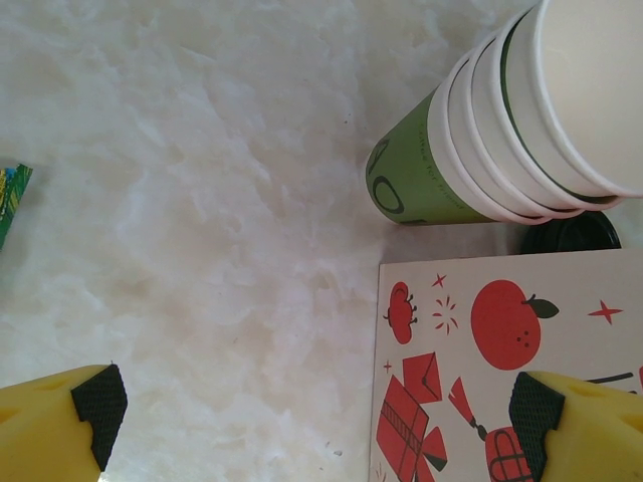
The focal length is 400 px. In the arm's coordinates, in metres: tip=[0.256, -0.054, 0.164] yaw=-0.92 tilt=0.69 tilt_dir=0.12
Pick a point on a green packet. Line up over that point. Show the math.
Green packet: pixel (14, 180)
Where the gripper would land: (217, 332)
Error right in the image ≈ -0.103 m
Error up in the image ≈ 0.076 m
Image right, in the arm's axes = (cos(yaw), sin(yaw)) = (cos(-0.92), sin(-0.92)) = (0.606, -0.796)
Image up, in the arm's axes = (-sin(yaw), cos(yaw)) = (0.796, 0.606)
Move = error right × image right + error up × image up = -0.103 × (0.606, -0.796) + 0.076 × (0.796, 0.606) = (-0.002, 0.128) m
Goal = tip + move = (0.256, -0.054) + (-0.002, 0.128) = (0.254, 0.074) m
Distance to move = √((-0.002)² + 0.128²) = 0.128 m
Lined up before moving (within 0.02 m)? 0.128 ≥ 0.02, so no
